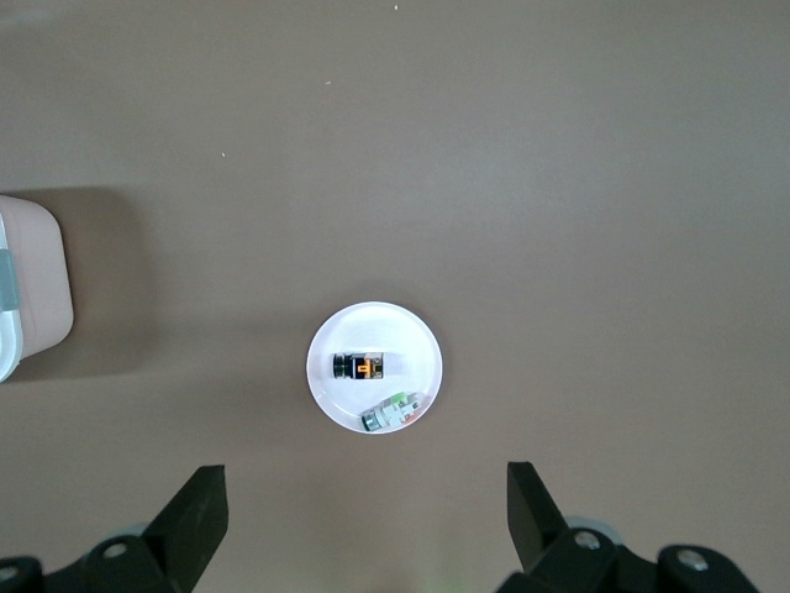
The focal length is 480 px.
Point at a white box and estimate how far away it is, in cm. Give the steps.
Location: (32, 284)
Endpoints: (37, 204), (37, 352)
Size in the image = 352 - 204 = 148 px
Real size: about 18.9 cm
Depth = focal length * real size / size in the image = 480 * 18.9 / 148 = 61.3 cm
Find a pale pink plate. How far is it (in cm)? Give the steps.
Location: (331, 347)
Endpoints: (306, 368), (442, 368)
Size in the image = 442 - 306 = 136 px
Real size: about 18.6 cm
Depth = focal length * real size / size in the image = 480 * 18.6 / 136 = 65.6 cm
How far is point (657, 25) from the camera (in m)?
0.615
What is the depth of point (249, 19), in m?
0.610
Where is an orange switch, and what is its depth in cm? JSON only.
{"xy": [359, 365], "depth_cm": 64.3}
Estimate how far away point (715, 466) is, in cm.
69.3
